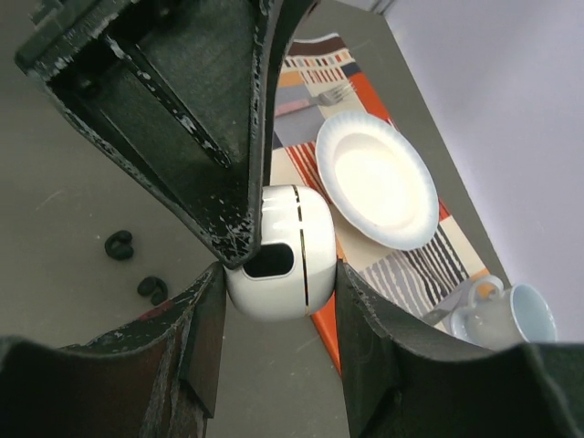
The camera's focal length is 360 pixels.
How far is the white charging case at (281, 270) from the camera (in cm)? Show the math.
True size ≈ 5.2 cm
Opposite edges: (281, 186), (281, 319)
Size in the image = 319 - 186 = 133 px
Distance from the camera = focal length · true size / size in the image = 360 · 5.2 / 133 = 14.1 cm
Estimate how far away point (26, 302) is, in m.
0.27
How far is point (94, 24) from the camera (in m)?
0.09
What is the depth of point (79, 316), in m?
0.28
